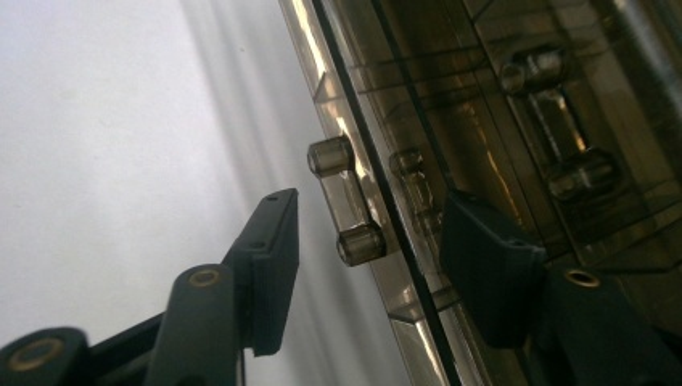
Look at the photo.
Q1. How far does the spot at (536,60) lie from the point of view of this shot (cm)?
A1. 6.8

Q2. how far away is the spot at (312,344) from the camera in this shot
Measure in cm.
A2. 13.5

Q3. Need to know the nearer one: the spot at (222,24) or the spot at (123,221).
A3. spot at (123,221)

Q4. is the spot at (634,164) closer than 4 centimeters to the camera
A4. No.

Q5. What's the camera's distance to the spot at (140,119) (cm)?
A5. 13.7

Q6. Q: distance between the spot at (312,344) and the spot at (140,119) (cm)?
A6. 11.1

